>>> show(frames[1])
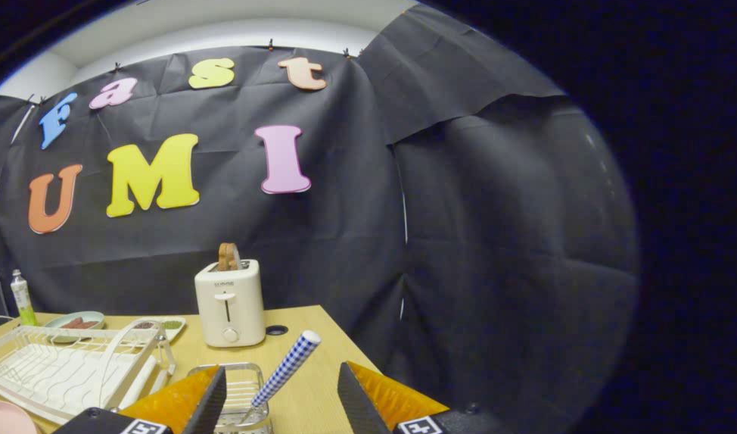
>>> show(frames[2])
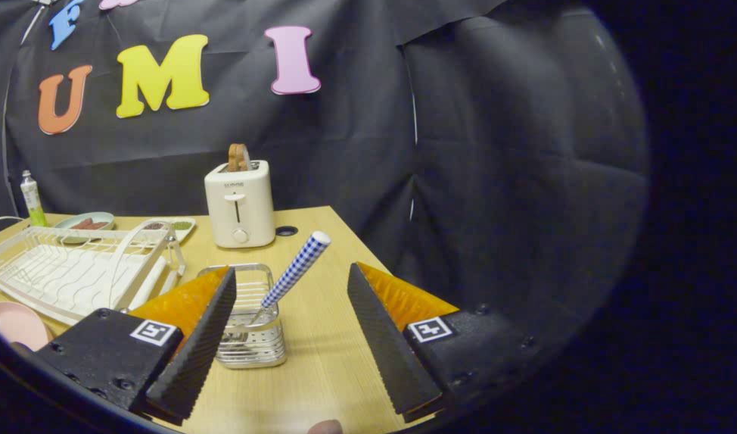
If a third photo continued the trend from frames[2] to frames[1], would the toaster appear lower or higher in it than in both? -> lower
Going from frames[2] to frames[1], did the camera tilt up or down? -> up
